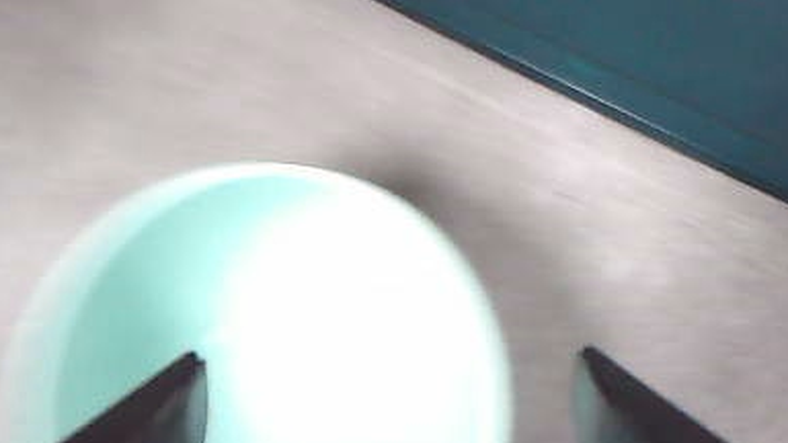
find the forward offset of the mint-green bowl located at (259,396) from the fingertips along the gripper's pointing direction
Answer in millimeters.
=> 128 millimeters
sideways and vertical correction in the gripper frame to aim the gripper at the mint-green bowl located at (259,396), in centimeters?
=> 3.9 centimeters left and 9.4 centimeters down
